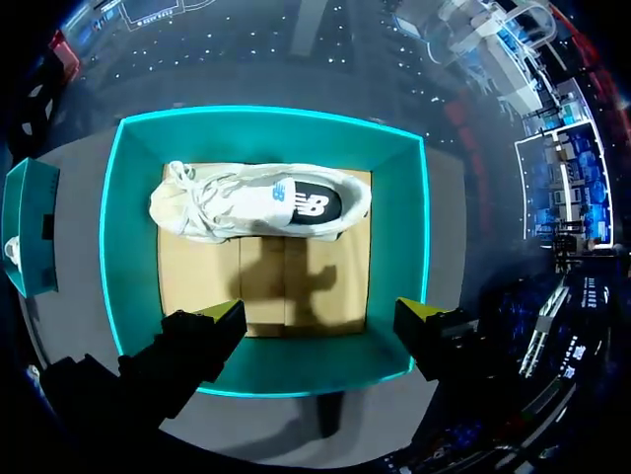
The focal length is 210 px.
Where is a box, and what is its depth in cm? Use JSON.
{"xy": [233, 133], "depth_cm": 20.9}
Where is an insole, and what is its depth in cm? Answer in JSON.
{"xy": [318, 202], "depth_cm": 28.0}
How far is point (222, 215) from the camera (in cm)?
20.3
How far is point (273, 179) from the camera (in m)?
0.225
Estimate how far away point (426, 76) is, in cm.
42.1
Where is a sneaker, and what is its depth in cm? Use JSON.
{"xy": [207, 202], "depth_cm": 20.3}
